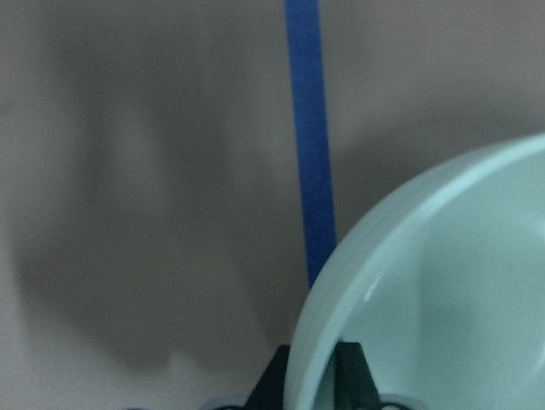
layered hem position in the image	Not in this picture.
